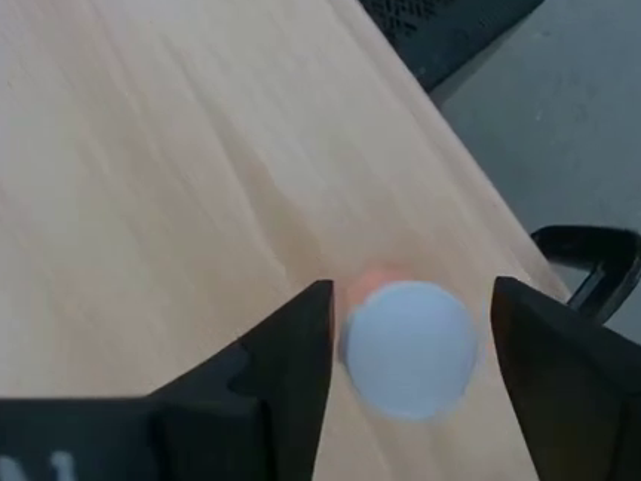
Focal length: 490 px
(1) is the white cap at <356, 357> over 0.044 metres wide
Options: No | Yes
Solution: No
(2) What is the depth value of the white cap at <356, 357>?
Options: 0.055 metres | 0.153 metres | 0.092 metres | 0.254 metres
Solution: 0.092 metres
